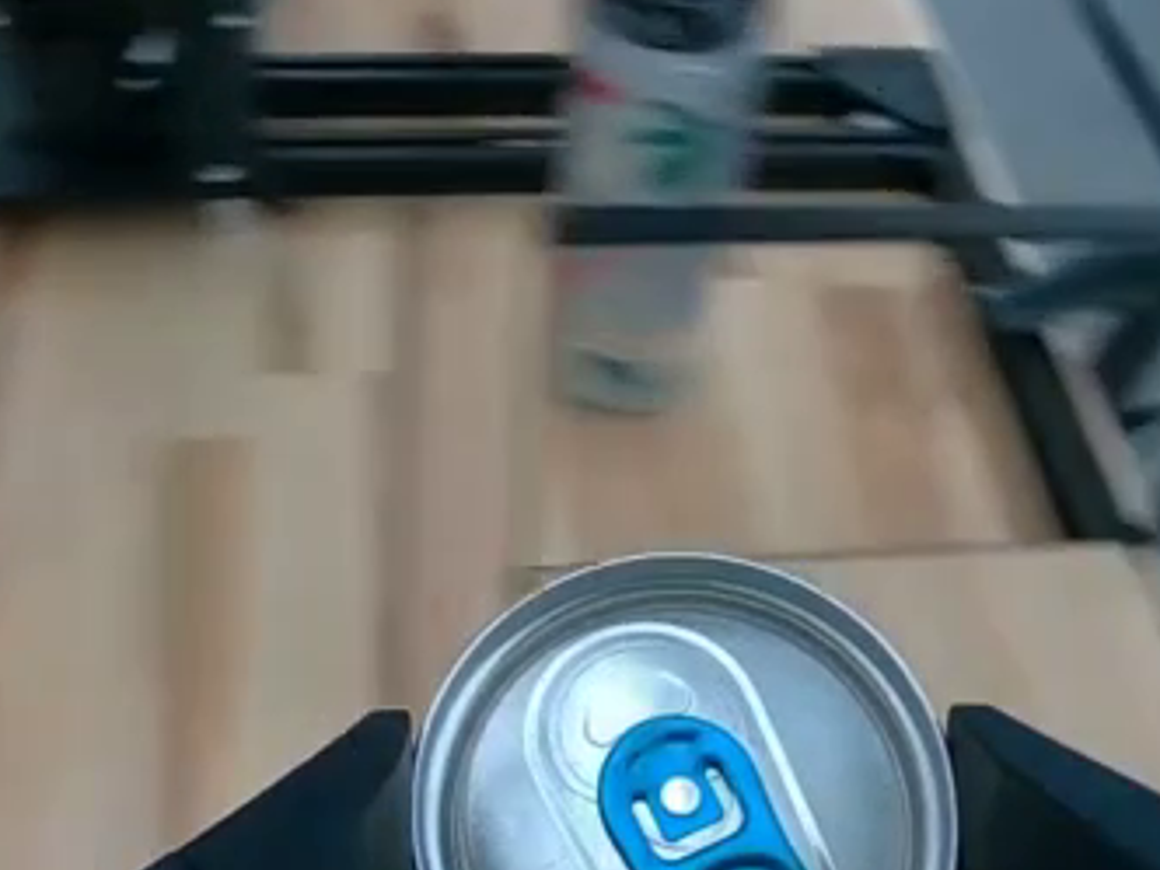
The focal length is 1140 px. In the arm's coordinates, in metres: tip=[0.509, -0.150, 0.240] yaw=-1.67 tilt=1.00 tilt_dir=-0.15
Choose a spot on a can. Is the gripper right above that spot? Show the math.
Can: pixel (686, 791)
Where the gripper would land: (699, 749)
Error right in the image ≈ -0.001 m
Error up in the image ≈ -0.005 m
Image right, in the arm's axes = (cos(yaw), sin(yaw)) = (cos(-1.67), sin(-1.67)) = (-0.099, -0.995)
Image up, in the arm's axes = (-sin(yaw), cos(yaw)) = (0.995, -0.099)
Move = error right * image right + error up * image up = -0.001 * (-0.099, -0.995) + (-0.005) * (0.995, -0.099) = (-0.005, 0.001) m
New position = tip + move = (0.509, -0.150) + (-0.005, 0.001) = (0.504, -0.149) m
Length of the move = sqrt((-0.005)^2 + 0.001^2) = 0.005 m
Lined up (within 0.02 m)? 0.005 < 0.02, so yes
